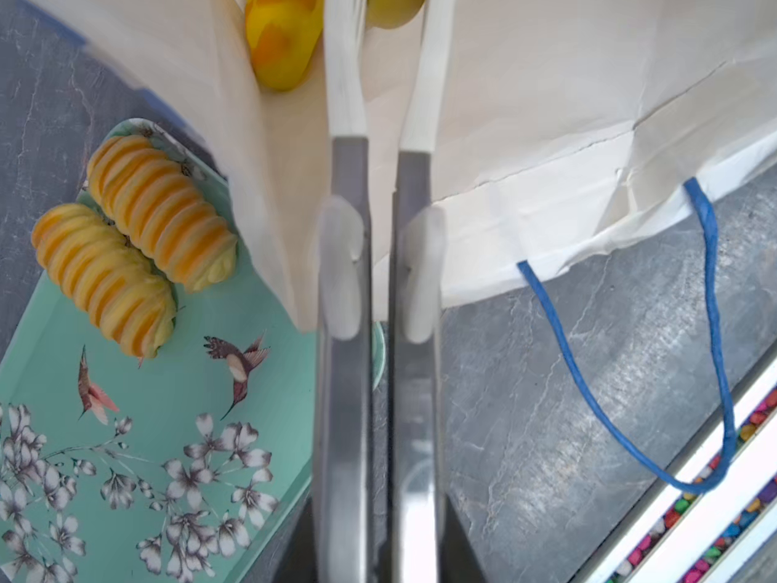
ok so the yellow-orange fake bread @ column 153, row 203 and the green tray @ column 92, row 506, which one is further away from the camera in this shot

Farther: the green tray

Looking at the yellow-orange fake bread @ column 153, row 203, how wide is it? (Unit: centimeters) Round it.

7 centimeters

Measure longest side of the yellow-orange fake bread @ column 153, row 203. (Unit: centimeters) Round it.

Roughly 15 centimeters.

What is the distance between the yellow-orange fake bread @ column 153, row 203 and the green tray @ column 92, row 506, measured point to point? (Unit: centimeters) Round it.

About 29 centimeters, straight-line.

